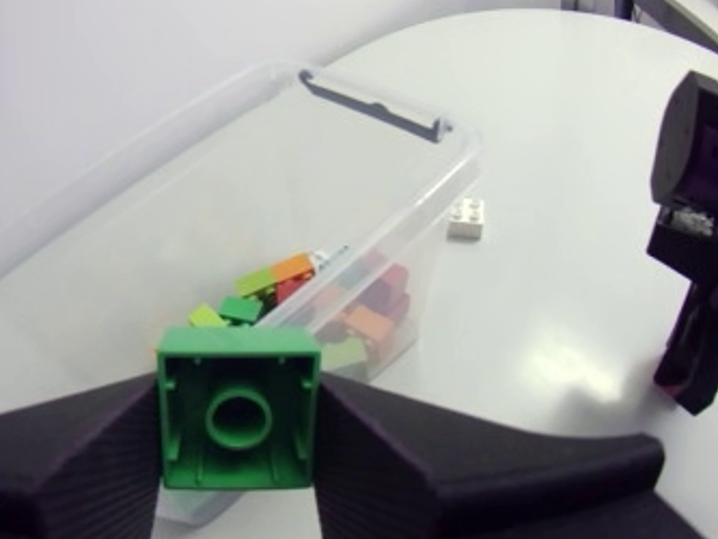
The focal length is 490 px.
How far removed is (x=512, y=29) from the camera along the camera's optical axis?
731 mm

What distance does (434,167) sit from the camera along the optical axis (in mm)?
284

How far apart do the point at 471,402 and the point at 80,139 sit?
19.11 inches

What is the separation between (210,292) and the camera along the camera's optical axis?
14.97 inches

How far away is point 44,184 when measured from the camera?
466 mm

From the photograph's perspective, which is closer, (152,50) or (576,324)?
(576,324)

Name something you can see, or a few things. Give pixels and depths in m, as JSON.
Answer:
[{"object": "green brick", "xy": [238, 408], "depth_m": 0.096}, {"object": "white brick", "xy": [473, 223], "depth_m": 0.429}]

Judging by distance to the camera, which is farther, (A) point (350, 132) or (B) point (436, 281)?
(B) point (436, 281)

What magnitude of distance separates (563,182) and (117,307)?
0.439m

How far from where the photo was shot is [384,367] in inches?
14.25

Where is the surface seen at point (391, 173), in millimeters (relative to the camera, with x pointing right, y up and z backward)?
(23, 63, -322)

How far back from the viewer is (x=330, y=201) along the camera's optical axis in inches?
15.41

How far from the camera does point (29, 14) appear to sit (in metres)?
0.357

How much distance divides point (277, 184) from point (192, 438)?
31.1 centimetres

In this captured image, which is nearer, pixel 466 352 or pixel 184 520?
pixel 184 520

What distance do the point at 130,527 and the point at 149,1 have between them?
1.817 ft

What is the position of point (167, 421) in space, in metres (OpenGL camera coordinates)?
(-0.036, -0.031, -0.088)

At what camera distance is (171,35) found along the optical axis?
49.8 cm
